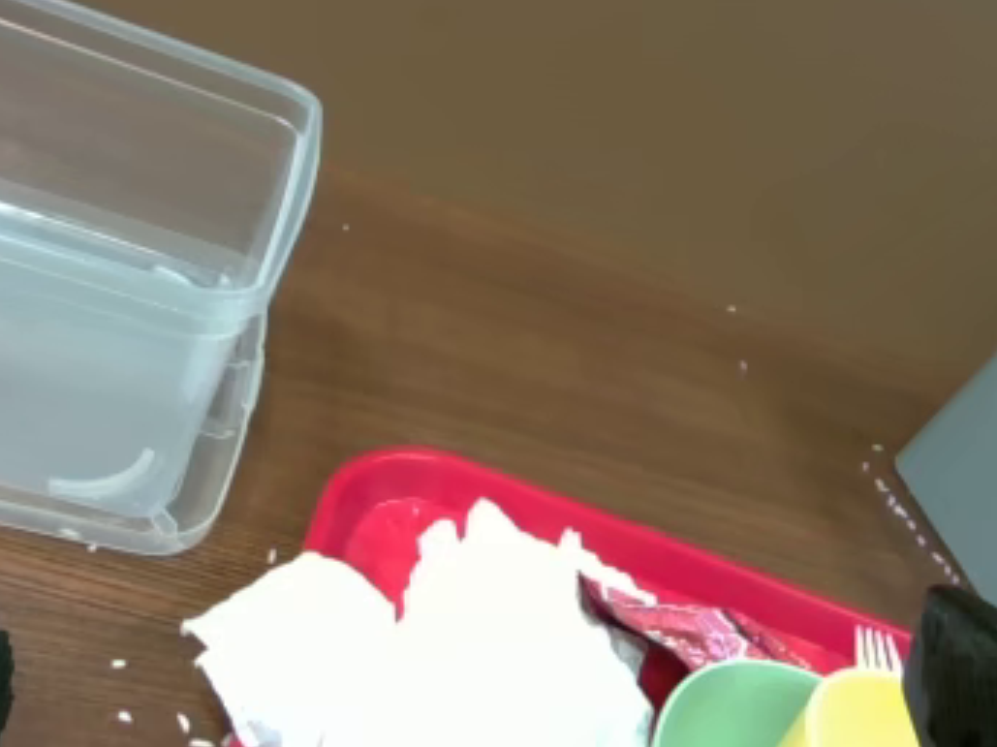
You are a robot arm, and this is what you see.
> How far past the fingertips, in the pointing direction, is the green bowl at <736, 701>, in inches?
5.5 in
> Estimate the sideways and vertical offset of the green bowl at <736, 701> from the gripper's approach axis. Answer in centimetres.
right: 8.9 cm, down: 17.2 cm
